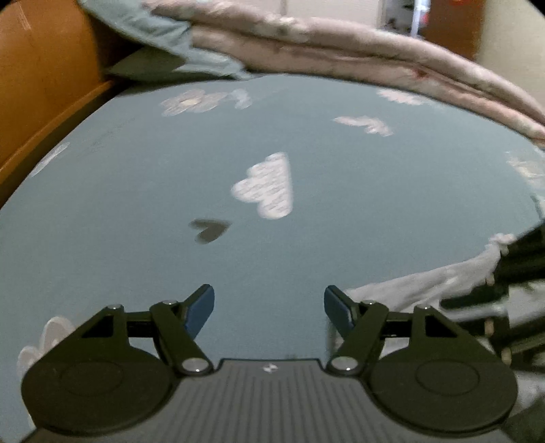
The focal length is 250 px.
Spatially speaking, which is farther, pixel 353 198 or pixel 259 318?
pixel 353 198

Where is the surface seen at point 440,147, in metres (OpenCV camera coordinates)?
(0.372, -0.181, 0.436)

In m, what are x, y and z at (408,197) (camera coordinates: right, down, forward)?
(0.199, -0.048, 0.323)

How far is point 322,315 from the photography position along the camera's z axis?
8.46 inches

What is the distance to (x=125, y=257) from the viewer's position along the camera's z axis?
0.248 meters

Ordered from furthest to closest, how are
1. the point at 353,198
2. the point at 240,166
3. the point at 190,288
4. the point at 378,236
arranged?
the point at 240,166 → the point at 353,198 → the point at 378,236 → the point at 190,288

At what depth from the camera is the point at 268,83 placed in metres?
0.613

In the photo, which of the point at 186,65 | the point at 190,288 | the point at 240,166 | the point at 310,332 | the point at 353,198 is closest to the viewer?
the point at 310,332

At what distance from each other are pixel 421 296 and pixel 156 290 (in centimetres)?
25.8

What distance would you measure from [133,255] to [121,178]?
6.38 inches

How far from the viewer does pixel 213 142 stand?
40.2 centimetres

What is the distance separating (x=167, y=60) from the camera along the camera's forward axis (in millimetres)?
574

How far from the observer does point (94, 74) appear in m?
0.503

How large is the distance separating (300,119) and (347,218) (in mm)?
268

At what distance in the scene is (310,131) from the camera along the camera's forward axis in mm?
433

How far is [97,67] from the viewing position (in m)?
0.506

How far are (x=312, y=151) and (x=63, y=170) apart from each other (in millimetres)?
471

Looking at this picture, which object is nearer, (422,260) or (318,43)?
(422,260)

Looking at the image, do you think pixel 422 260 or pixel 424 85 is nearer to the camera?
pixel 422 260

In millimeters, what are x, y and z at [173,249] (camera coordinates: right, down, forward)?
(-102, 20, 258)

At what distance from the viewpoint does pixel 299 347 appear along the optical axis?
195mm

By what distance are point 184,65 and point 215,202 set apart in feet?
1.839

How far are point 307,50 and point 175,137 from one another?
520 millimetres
